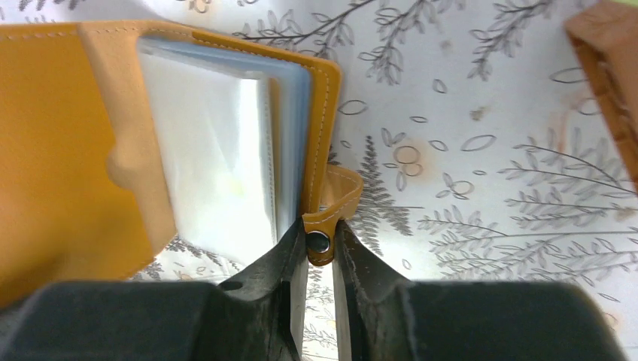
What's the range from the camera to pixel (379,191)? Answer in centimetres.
13.5 cm
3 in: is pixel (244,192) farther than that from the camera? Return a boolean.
True
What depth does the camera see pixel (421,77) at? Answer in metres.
0.106 m
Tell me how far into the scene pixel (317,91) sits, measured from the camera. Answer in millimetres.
115 mm
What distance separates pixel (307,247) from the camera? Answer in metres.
0.123 m
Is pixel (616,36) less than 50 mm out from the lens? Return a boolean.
False
